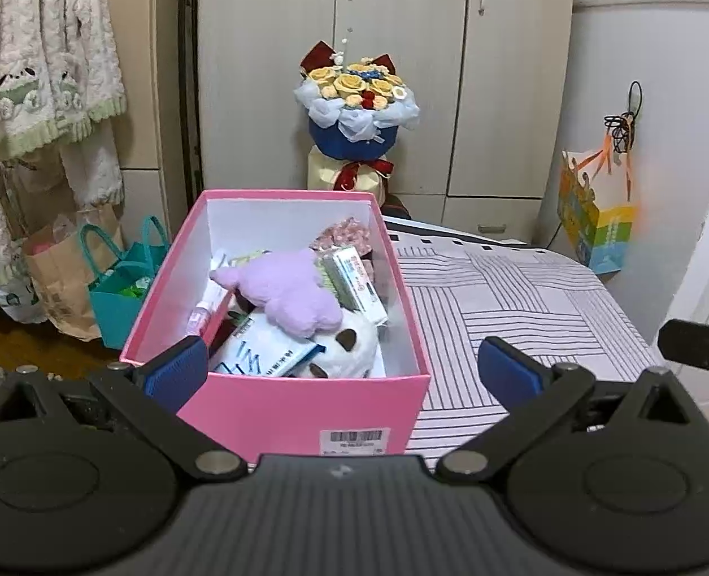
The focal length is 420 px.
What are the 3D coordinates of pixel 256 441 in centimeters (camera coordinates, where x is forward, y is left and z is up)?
(29.5, 7.2, -11.6)

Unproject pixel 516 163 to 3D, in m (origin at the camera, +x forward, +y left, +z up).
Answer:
(1.195, -0.503, 0.374)

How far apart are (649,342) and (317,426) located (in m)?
0.848

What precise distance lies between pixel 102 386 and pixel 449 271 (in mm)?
545

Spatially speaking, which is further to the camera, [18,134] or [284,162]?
[284,162]

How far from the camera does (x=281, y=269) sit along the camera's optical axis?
0.361m

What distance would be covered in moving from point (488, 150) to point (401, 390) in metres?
1.076

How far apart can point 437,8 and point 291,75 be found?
1.424ft

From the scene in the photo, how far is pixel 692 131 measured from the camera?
1.986ft

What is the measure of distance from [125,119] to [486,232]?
1213 millimetres

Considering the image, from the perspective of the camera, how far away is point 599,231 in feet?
2.700

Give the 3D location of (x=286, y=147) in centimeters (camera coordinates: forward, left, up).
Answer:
(109.5, 18.4, 38.2)

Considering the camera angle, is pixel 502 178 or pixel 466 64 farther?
pixel 502 178

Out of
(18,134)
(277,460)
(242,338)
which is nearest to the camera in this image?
(277,460)

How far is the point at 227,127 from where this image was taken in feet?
3.417

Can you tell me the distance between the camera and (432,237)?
0.682 m

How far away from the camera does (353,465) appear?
0.064 metres

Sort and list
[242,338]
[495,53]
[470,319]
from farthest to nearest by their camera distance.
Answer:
[495,53], [470,319], [242,338]

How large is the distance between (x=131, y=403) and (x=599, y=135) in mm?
1221

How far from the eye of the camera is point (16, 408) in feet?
0.222

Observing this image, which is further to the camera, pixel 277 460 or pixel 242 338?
pixel 242 338

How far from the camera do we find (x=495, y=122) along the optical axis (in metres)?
1.116

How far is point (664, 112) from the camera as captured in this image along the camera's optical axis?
68.5 centimetres
